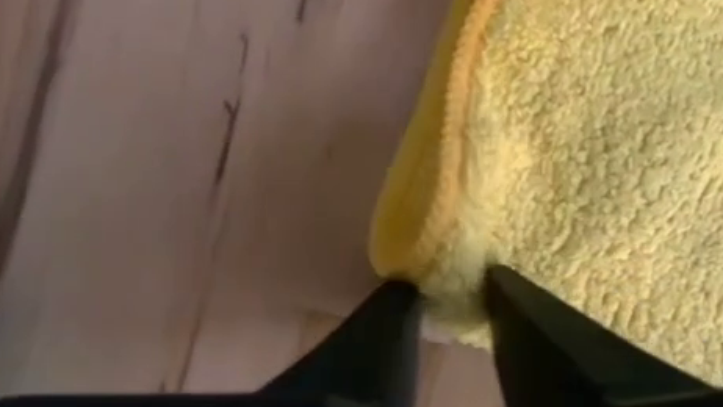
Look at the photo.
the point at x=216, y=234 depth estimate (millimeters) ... 101
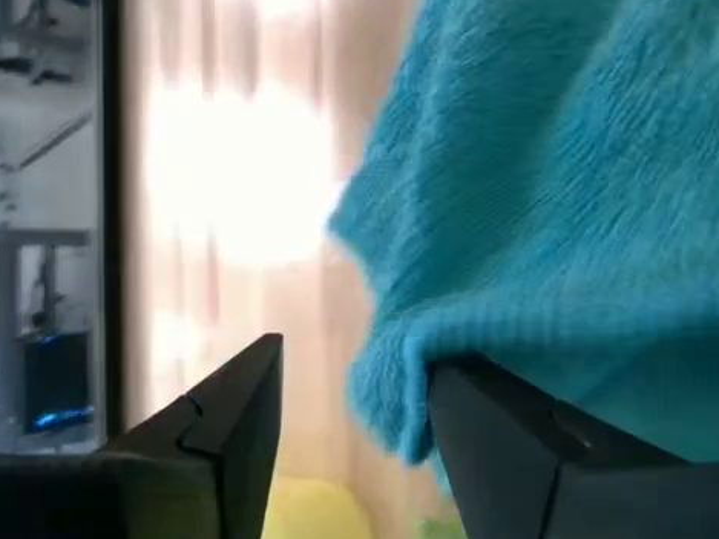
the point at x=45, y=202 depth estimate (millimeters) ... 2923
